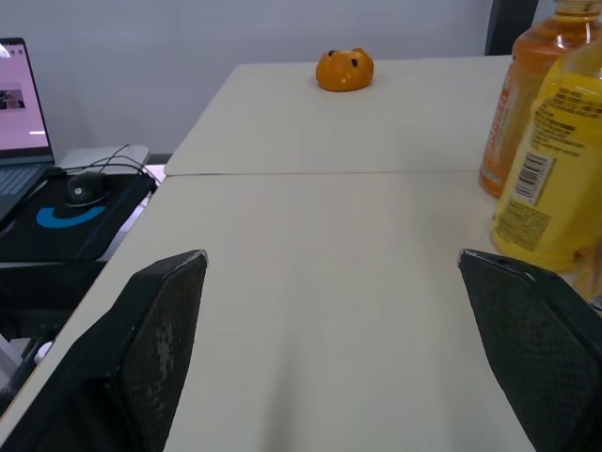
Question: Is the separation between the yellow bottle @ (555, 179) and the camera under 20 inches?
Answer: Yes

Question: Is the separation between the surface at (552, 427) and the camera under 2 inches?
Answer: No

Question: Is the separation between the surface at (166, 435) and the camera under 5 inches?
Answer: Yes

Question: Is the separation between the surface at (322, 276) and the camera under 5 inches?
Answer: No

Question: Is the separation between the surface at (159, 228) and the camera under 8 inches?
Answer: No

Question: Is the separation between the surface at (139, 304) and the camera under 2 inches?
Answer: No

